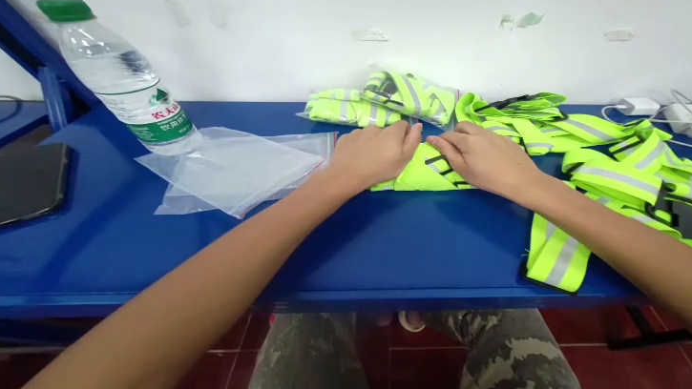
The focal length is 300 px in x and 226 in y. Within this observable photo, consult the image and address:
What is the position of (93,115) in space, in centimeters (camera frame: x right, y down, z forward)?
(-42.2, -18.5, 56.1)

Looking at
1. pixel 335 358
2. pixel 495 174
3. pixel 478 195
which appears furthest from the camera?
pixel 335 358

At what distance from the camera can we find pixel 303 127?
49.8cm

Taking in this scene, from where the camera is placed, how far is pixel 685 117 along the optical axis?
36.8cm

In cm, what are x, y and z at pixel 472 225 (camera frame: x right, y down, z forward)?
(13.8, 4.4, 31.7)

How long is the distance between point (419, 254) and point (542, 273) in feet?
0.367

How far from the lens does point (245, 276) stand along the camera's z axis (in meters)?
0.245

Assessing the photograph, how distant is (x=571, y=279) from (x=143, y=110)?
1.581ft

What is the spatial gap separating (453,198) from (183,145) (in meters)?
0.350

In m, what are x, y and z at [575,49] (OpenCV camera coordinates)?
(0.419, -0.349, 0.437)

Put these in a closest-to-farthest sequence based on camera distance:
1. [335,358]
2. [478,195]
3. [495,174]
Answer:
[495,174] → [478,195] → [335,358]

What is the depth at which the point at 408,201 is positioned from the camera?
35.7 cm

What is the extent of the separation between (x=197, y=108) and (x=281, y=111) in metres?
0.156

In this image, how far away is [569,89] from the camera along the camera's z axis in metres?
0.459

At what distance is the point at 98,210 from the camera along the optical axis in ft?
2.687

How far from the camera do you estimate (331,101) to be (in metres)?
0.428

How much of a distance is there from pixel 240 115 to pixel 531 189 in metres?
0.479

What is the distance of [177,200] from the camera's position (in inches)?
14.90

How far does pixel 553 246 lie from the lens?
0.271 metres

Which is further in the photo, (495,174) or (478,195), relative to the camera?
(478,195)

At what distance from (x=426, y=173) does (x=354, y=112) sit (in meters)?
0.179

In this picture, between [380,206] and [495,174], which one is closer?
[495,174]
